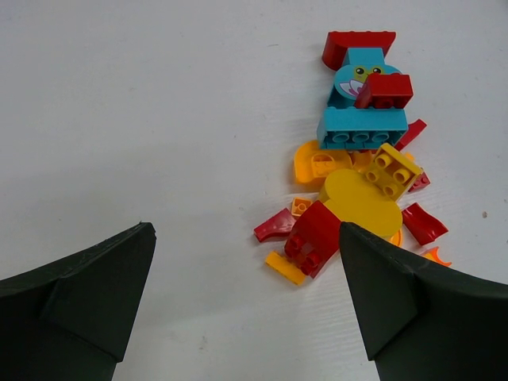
Prompt: how far from the small red plastic brick seen at column 424, row 226 are the gripper tips right now
Reply in plain English.
Response: From the fingertips, the distance to the small red plastic brick seen at column 424, row 226 comes to 17.1 cm.

